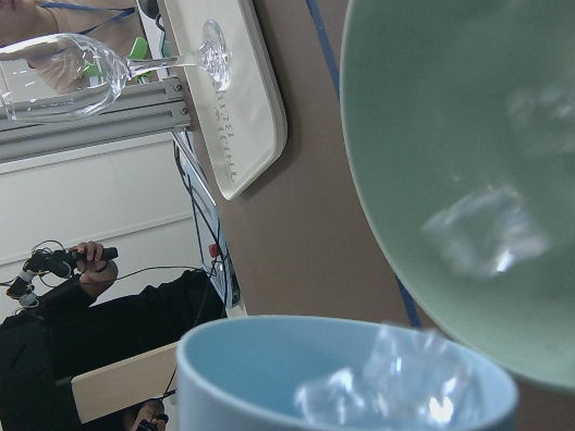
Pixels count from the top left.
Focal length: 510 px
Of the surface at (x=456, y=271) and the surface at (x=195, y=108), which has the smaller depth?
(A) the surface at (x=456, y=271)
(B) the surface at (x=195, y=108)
(A) the surface at (x=456, y=271)
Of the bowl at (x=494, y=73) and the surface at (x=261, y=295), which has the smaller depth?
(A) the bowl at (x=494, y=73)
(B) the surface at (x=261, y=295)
(A) the bowl at (x=494, y=73)
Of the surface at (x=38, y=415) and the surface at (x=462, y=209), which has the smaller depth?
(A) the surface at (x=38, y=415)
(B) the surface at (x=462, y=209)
(B) the surface at (x=462, y=209)
